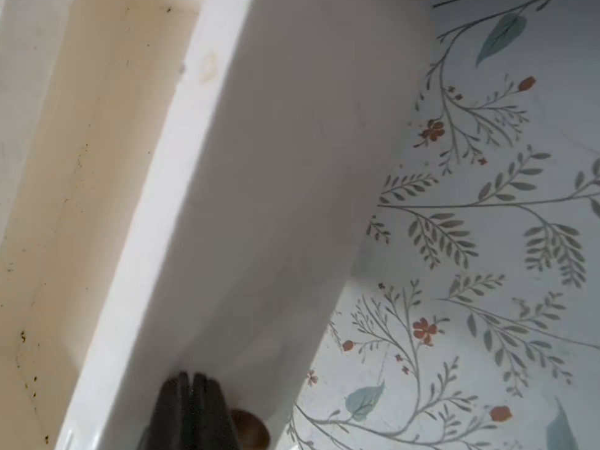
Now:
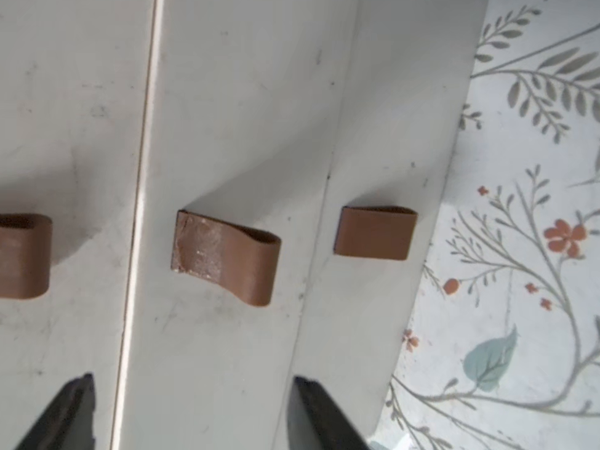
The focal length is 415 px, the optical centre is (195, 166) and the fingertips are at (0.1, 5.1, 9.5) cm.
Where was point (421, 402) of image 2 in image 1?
[311, 424]
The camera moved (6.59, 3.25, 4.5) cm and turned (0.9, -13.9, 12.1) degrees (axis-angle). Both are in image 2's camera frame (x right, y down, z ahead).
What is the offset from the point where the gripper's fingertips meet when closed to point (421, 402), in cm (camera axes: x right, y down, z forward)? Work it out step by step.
Same point in image 1: (311, 424)
Lens distortion: small, but non-square pixels can throw off triangulation
Depth ≈ 20.7 cm
Right of the camera ≈ 11.3 cm
Down from the camera ≈ 11.0 cm
From the fingertips = (right, down, depth) − fingertips = (11.3, 11.0, 20.7) − (0.1, 5.1, 9.5) = (11.2, 5.9, 11.2) cm
Between the fingers? no
